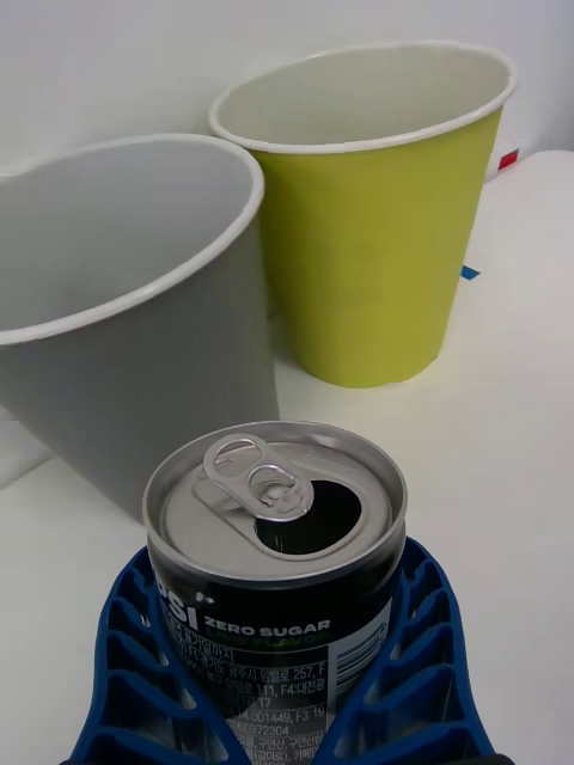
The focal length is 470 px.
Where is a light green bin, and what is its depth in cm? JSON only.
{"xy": [377, 228], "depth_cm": 30.6}
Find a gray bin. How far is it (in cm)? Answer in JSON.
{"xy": [133, 360], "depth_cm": 22.4}
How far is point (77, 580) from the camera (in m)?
0.358
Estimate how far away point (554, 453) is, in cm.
36.6
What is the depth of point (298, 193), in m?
0.293
